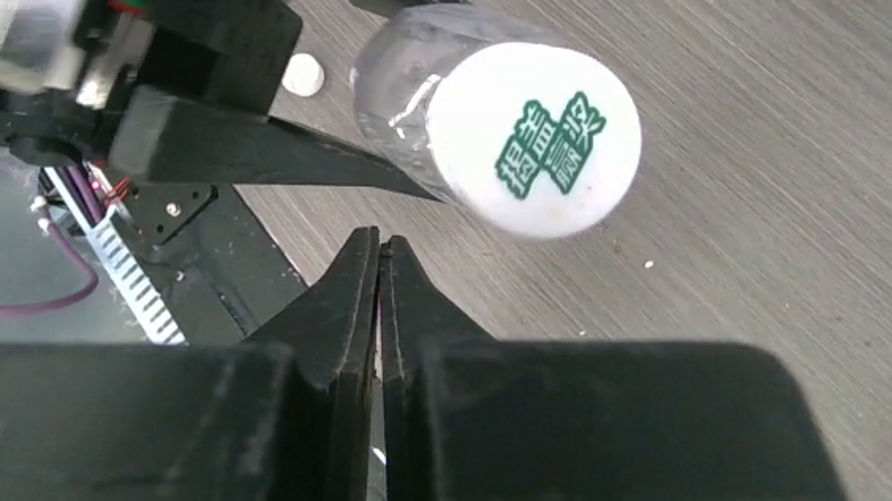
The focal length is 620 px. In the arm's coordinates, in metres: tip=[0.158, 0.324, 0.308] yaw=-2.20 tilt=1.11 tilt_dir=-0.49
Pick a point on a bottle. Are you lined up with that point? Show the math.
Bottle: pixel (510, 125)
Going straight down, the gripper lands at: (501, 288)
Error right in the image ≈ 0.037 m
Error up in the image ≈ 0.012 m
Image right, in the arm's axes = (cos(yaw), sin(yaw)) = (cos(-2.20), sin(-2.20)) = (-0.589, -0.808)
Image up, in the arm's axes = (-sin(yaw), cos(yaw)) = (0.808, -0.589)
Move = error right × image right + error up × image up = 0.037 × (-0.589, -0.808) + 0.012 × (0.808, -0.589) = (-0.012, -0.037) m
Target = tip + move = (0.158, 0.324) + (-0.012, -0.037) = (0.146, 0.287) m
Distance to move = √((-0.012)² + (-0.037)²) = 0.039 m
Lined up (within 0.02 m)? 0.039 ≥ 0.02, so no
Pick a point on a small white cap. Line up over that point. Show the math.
Small white cap: pixel (302, 79)
Going straight down, the gripper lands at: (501, 288)
Error right in the image ≈ -0.142 m
Error up in the image ≈ 0.158 m
Image right, in the arm's axes = (cos(yaw), sin(yaw)) = (cos(-2.20), sin(-2.20)) = (-0.589, -0.808)
Image up, in the arm's axes = (-sin(yaw), cos(yaw)) = (0.808, -0.589)
Move = error right × image right + error up × image up = -0.142 × (-0.589, -0.808) + 0.158 × (0.808, -0.589) = (0.211, 0.022) m
Target = tip + move = (0.158, 0.324) + (0.211, 0.022) = (0.369, 0.346) m
Distance to move = √(0.211² + 0.022²) = 0.212 m
Lined up before moving (within 0.02 m)? 0.212 ≥ 0.02, so no
